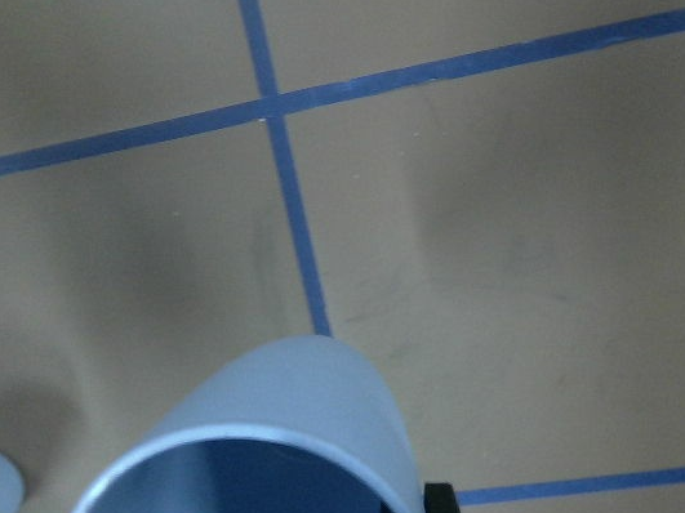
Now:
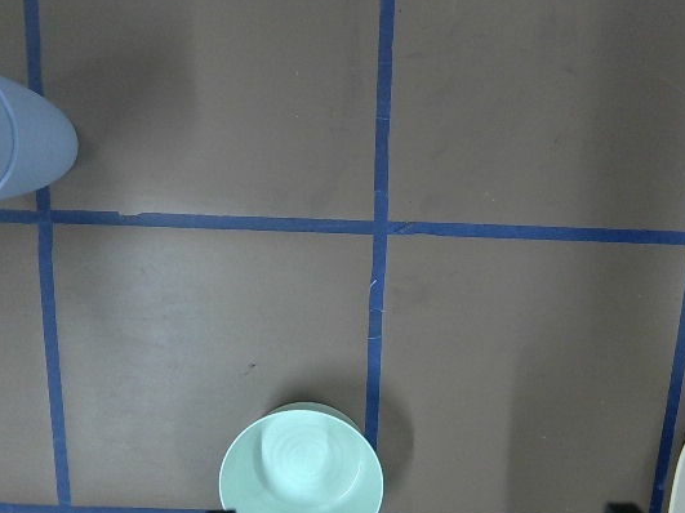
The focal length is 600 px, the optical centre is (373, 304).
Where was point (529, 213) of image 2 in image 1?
[543, 470]
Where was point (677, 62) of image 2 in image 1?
out of view
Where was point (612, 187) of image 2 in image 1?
[647, 424]
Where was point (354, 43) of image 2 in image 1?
[279, 320]
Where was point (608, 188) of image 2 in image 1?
[642, 426]
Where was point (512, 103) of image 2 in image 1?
[491, 350]
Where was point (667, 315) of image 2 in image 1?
out of view
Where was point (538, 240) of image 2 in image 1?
[562, 498]
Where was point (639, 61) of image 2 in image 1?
[651, 268]
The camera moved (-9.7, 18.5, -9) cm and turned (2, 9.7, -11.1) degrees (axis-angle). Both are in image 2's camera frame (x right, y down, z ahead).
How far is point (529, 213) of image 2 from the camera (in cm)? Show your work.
In image 1: (543, 470)
Lens distortion: small
Without the rotation = (543, 470) rotated by (-2, -9.7, 11.1) degrees = (403, 507)
Shift in y = 507 - 213 = 294 px
Pixels from centre = 507 - 304 = 203 px
Depth = (focal length · move down - pixels from centre · move ahead) / shift = (600 · 18.5 - 203 · (-9)) / 294 = (11100 - (-1827)) / 294 = 12927 / 294 = 44.0 cm
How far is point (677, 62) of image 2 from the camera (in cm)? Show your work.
In image 1: out of view, so can't triangulate
Estimated depth ≈ 41.8 cm
